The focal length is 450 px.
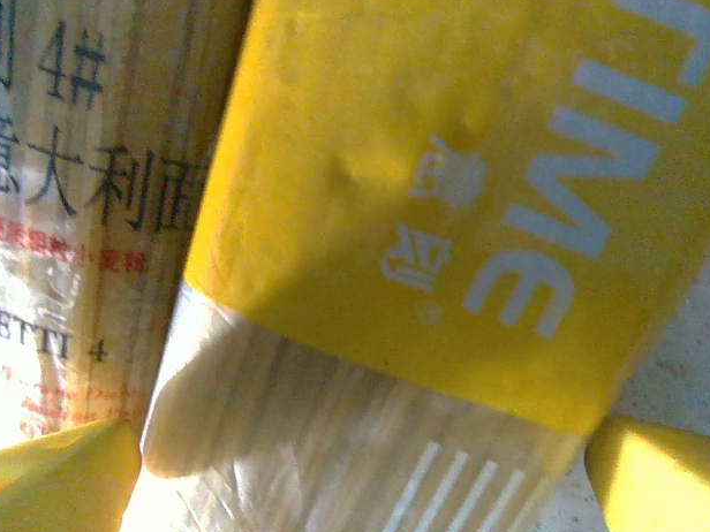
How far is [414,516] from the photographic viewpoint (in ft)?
0.281

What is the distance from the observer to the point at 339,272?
0.071 metres

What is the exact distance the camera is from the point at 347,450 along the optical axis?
3.21 inches

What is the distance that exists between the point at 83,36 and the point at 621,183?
0.083 m

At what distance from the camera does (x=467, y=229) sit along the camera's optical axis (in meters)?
0.066

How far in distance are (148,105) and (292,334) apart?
0.044 meters

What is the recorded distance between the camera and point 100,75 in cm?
7.1

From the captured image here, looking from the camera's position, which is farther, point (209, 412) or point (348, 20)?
point (209, 412)

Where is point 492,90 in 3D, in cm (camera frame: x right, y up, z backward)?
(1.8, 2.4, -6.1)

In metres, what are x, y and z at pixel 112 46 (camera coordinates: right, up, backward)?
(-0.038, 0.034, -0.070)

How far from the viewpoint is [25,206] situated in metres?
0.079

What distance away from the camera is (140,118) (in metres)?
0.074

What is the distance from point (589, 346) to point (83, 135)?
9.0 cm

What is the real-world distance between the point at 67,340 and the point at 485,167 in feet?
0.271

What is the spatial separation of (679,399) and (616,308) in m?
0.041

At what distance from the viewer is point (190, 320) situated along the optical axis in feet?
0.267

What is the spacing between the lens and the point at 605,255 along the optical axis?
6.6 centimetres

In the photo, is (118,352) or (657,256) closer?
(657,256)

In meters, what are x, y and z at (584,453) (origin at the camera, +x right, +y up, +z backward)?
(0.049, -0.040, -0.094)

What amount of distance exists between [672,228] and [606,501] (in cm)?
5.5
